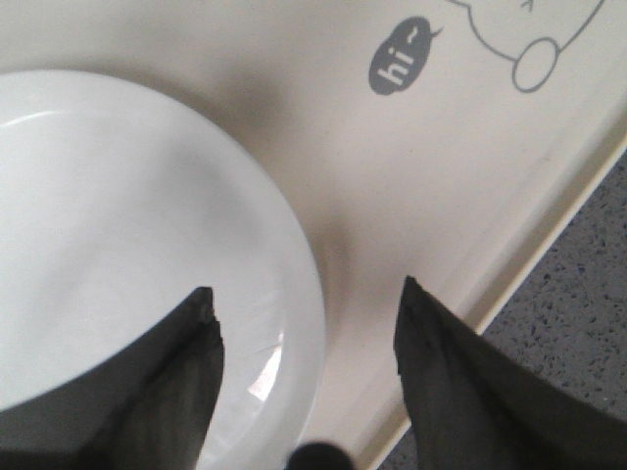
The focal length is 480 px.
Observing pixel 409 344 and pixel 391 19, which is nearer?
pixel 409 344

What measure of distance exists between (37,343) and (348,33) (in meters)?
0.172

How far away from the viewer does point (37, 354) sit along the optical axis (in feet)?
0.631

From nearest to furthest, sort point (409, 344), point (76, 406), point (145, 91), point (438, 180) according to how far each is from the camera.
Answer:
point (76, 406), point (409, 344), point (145, 91), point (438, 180)

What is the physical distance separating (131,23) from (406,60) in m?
0.106

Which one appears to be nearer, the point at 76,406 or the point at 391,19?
the point at 76,406

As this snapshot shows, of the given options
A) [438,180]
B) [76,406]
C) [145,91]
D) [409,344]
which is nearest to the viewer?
[76,406]

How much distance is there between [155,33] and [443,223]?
0.438 ft

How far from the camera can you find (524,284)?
0.196m

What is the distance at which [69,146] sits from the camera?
7.27 inches

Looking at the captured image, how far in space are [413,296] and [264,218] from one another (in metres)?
0.085

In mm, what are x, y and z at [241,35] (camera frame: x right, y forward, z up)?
(-28, 186, 68)

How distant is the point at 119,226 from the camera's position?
18.8cm

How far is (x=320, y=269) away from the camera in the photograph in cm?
19.3

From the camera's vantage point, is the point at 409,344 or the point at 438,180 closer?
the point at 409,344

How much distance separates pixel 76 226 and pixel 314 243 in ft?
0.305

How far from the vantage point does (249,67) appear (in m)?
0.187

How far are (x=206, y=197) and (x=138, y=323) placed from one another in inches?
2.26

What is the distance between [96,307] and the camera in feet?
0.626

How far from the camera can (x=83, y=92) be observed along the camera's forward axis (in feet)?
0.566

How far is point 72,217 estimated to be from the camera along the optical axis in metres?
0.188

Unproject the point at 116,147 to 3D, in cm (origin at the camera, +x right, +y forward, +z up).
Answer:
(-7.6, 18.5, 2.5)

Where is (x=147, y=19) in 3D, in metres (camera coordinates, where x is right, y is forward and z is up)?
(-0.063, 0.183, 0.074)
